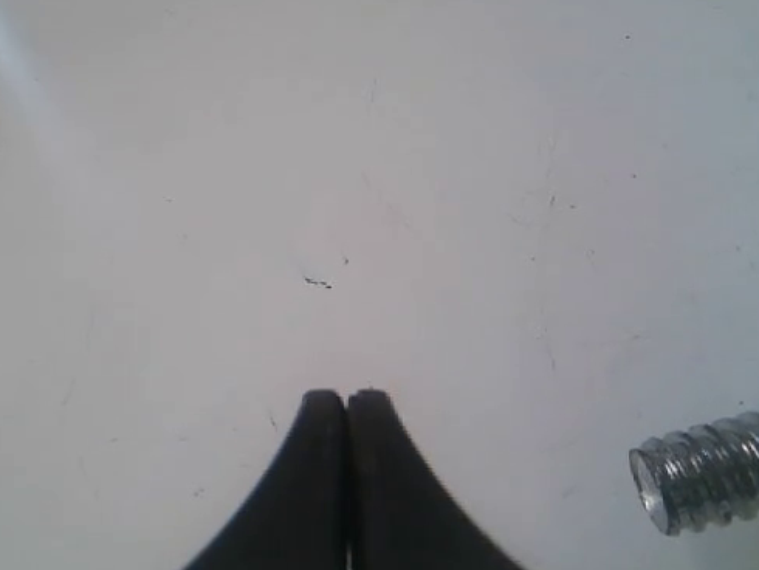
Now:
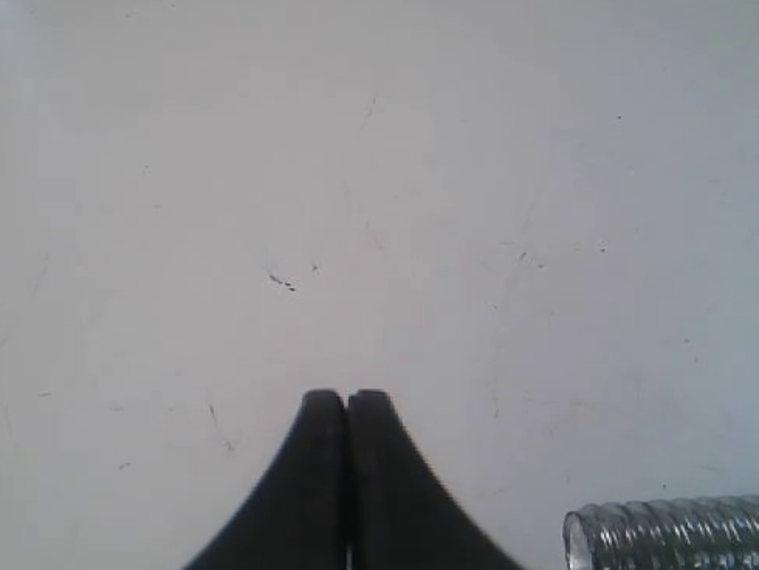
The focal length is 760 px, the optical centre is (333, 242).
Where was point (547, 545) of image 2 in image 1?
[622, 488]
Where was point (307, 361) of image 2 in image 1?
[353, 354]
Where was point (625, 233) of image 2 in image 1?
[652, 153]
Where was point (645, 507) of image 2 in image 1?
[707, 429]
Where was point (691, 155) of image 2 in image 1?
[707, 58]
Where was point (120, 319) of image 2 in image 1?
[167, 353]
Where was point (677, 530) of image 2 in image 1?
[745, 447]
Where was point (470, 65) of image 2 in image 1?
[463, 23]
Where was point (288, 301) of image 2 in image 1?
[325, 299]
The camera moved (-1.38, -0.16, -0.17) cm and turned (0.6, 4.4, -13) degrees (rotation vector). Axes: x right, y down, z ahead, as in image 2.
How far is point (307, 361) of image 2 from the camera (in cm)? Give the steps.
Same point in image 1: (353, 354)
Lens distortion: small
With the camera's turn undone = (353, 354) rotated by (-0.6, -4.4, 13) degrees = (268, 357)
Parallax in x = 268 − 307 = -39 px
Pixels from centre = 268 − 333 = -65 px
Depth = (focal length × move right − pixels from centre × move ahead) ÷ parallax = (760 × (-1.38) − (-65) × (-0.17)) ÷ (-39) = (-1048.8 − 11.05) ÷ (-39) = -1059.85 ÷ (-39) = 27.2 cm
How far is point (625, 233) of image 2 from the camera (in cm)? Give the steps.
Same point in image 1: (652, 153)
Lens distortion: small
With the camera's turn undone = (652, 153) rotated by (-0.6, -4.4, 13) degrees = (596, 229)
Parallax in x = 596 − 625 = -29 px
Pixels from centre = 596 − 333 = 263 px
Depth = (focal length × move right − pixels from centre × move ahead) ÷ parallax = (760 × (-1.38) − 263 × (-0.17)) ÷ (-29) = (-1048.8 − (-44.71)) ÷ (-29) = -1004.09 ÷ (-29) = 34.6 cm
